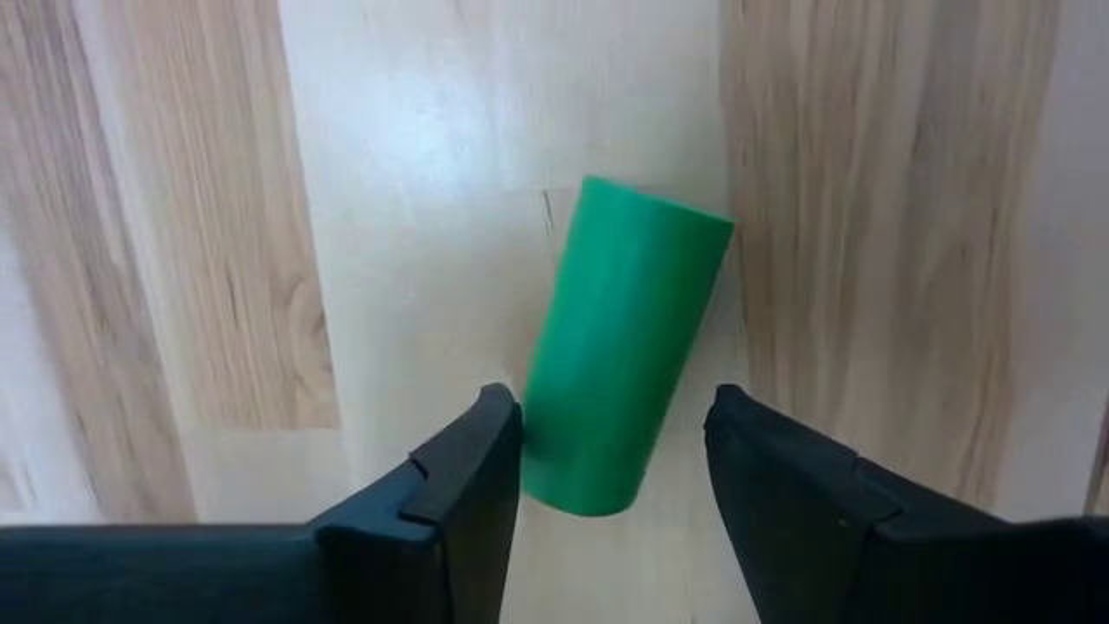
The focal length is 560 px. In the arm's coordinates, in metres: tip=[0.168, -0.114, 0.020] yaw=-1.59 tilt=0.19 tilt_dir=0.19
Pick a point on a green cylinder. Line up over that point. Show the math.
Green cylinder: pixel (621, 344)
Going straight down, the gripper lands at: (611, 415)
Offset right in the image ≈ 0.001 m
Offset up in the image ≈ 0.016 m
Image right, in the arm's axes = (cos(yaw), sin(yaw)) = (cos(-1.59), sin(-1.59)) = (-0.019, -1.000)
Image up, in the arm's axes = (-sin(yaw), cos(yaw)) = (1.000, -0.019)
Move = offset right × image right + offset up × image up = 0.001 × (-0.019, -1.000) + 0.016 × (1.000, -0.019) = (0.016, -0.001) m
New position = tip + move = (0.168, -0.114) + (0.016, -0.001) = (0.184, -0.115) m
Length of the move = √(0.016² + (-0.001)²) = 0.016 m
Already lined up (within 0.02 m)? 0.016 < 0.02, so yes
